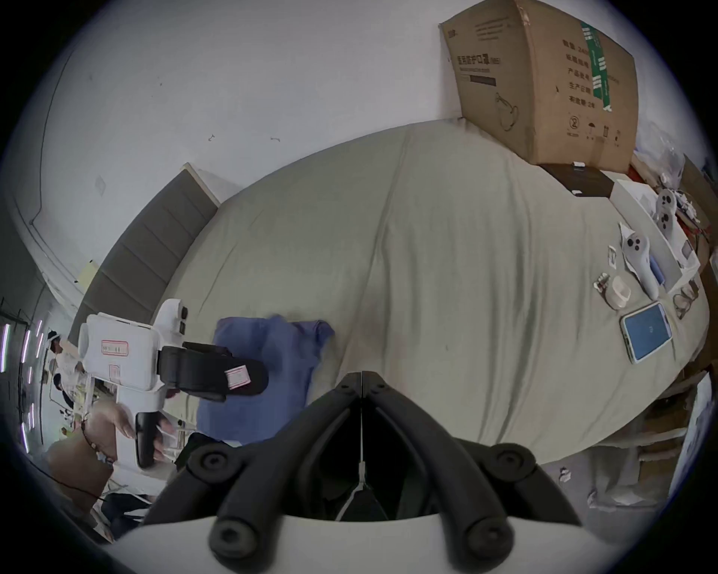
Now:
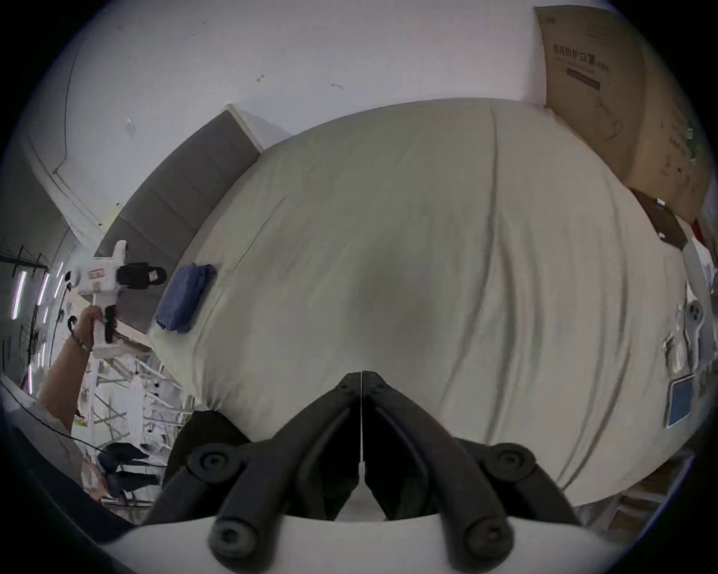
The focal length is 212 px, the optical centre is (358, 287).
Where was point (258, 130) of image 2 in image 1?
[214, 186]
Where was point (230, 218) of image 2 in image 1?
[195, 269]
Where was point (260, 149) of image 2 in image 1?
[217, 203]
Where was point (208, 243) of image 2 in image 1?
[177, 293]
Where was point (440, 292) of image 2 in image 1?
[332, 298]
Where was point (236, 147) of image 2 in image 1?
[197, 203]
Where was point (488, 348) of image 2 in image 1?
[369, 335]
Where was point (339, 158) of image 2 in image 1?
[274, 207]
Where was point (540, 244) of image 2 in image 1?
[421, 241]
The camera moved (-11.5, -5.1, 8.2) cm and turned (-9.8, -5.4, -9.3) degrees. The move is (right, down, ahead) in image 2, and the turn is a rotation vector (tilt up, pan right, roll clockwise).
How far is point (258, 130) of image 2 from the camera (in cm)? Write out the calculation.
Match in image 1: (214, 186)
Lens distortion: too large to triangulate
Estimated depth ≈ 91.1 cm
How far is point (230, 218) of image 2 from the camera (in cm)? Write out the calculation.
Match in image 1: (195, 269)
Lens distortion: too large to triangulate
Estimated depth ≈ 64.1 cm
